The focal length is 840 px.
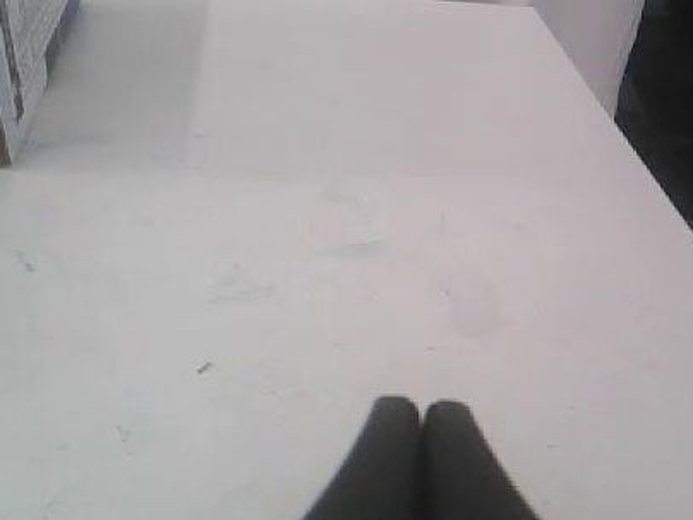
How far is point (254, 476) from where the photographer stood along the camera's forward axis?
310 mm

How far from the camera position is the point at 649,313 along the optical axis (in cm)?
40.2

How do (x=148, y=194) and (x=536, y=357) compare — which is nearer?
(x=536, y=357)

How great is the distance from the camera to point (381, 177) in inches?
19.21

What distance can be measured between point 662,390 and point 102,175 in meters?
0.305

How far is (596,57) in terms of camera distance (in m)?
0.822

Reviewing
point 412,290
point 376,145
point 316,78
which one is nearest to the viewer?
point 412,290

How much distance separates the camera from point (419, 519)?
0.095 m

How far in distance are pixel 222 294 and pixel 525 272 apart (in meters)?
0.150

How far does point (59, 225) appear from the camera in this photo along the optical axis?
0.427 metres

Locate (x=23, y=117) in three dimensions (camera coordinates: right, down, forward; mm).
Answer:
(-175, -78, 479)

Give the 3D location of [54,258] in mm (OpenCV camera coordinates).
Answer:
(-134, -1, 405)

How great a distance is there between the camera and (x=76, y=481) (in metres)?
0.305

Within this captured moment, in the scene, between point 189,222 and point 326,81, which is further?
point 326,81

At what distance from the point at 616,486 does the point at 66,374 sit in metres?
0.217

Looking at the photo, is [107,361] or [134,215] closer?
[107,361]

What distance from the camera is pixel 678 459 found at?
32.8 centimetres

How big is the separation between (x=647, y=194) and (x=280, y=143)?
22.3 centimetres

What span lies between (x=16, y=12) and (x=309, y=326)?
9.46 inches

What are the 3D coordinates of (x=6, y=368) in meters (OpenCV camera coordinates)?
(-0.132, 0.042, 0.347)

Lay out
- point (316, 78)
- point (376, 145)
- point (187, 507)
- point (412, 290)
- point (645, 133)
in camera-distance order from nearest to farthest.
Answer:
point (187, 507) → point (412, 290) → point (376, 145) → point (316, 78) → point (645, 133)

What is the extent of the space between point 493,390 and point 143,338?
0.148 metres

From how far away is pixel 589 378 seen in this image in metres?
0.361
